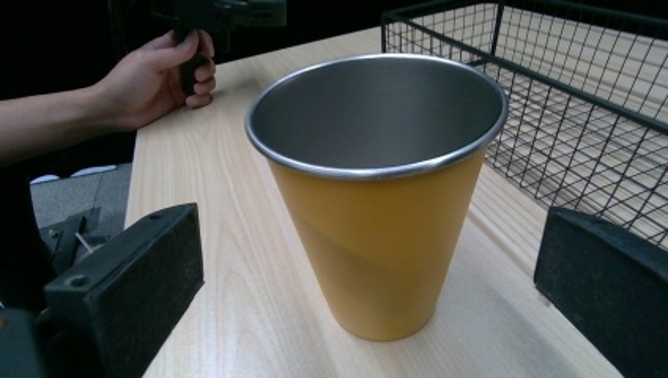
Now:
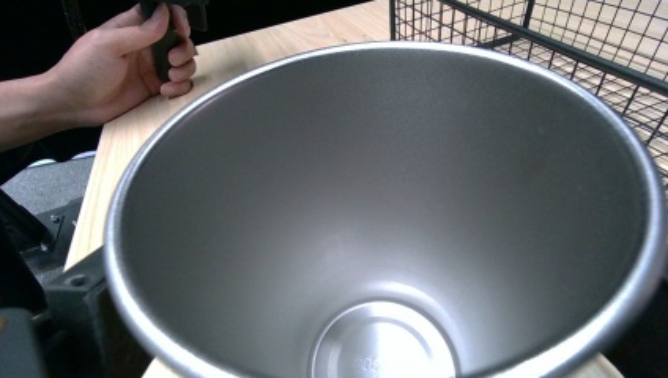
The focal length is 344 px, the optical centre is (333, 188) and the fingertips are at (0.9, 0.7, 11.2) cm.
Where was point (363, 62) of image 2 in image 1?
[367, 62]
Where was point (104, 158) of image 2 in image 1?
[142, 155]
